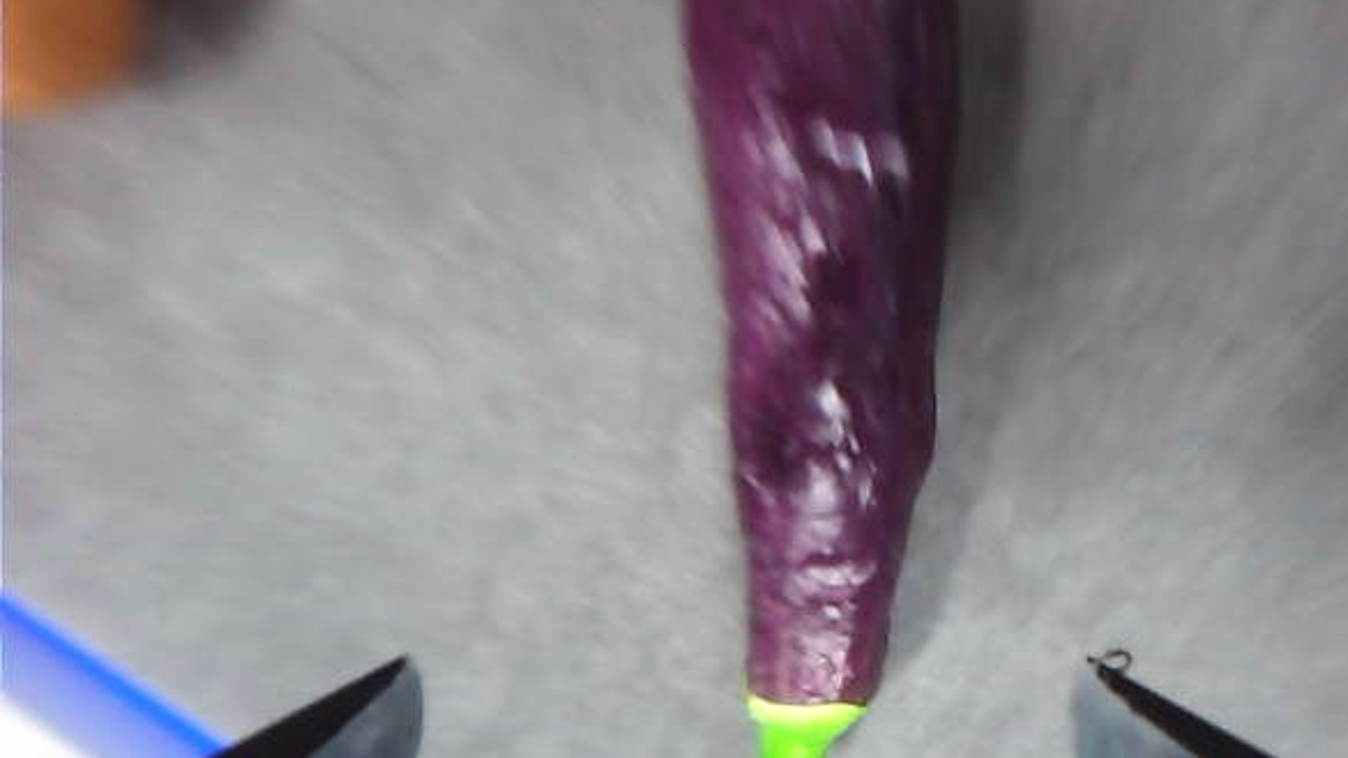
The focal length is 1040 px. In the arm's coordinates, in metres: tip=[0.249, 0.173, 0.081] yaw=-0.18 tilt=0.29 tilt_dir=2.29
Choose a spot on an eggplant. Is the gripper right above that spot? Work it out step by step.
Eggplant: at (821, 35)
Spot straight below the gripper: (810, 590)
Offset right in the picture ≈ 0.002 m
Offset up in the picture ≈ 0.085 m
Picture right, in the arm's axes = (cos(yaw), sin(yaw)) = (cos(-0.18), sin(-0.18)) = (0.984, -0.179)
Picture up, in the arm's axes = (-sin(yaw), cos(yaw)) = (0.179, 0.984)
Move = offset right * picture right + offset up * picture up = 0.002 * (0.984, -0.179) + 0.085 * (0.179, 0.984) = (0.017, 0.083) m
New position = tip + move = (0.249, 0.173) + (0.017, 0.083) = (0.266, 0.256) m
Distance to move = sqrt(0.017^2 + 0.083^2) = 0.085 m
Lined up (within 0.02 m)? 0.085 >= 0.02, so no
